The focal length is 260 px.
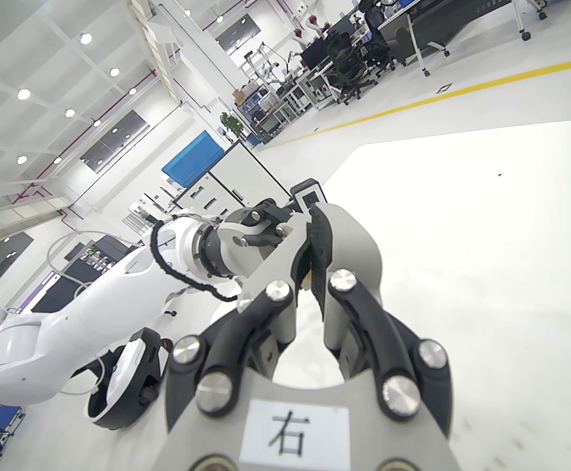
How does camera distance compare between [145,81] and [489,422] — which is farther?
[145,81]

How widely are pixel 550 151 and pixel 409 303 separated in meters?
0.257

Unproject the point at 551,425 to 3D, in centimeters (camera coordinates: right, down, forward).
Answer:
(17.9, 13.0, 14.9)

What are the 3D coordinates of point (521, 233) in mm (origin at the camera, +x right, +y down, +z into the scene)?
(246, -2, 242)

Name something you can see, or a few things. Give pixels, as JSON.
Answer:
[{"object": "key", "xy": [304, 277]}]

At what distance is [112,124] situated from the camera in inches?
227.47

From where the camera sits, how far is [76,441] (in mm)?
2420

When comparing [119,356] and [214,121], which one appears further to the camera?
[214,121]

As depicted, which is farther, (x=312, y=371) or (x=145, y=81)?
(x=145, y=81)

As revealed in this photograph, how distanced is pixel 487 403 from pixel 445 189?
0.278m

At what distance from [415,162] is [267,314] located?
1.551 feet

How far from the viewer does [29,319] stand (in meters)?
0.364

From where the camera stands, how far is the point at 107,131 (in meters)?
5.800

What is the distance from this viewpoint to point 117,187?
6.091 meters

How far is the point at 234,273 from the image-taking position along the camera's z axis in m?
0.307

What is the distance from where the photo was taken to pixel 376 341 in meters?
0.077

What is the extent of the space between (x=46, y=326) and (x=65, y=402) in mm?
4536

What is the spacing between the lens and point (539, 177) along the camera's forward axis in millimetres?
262
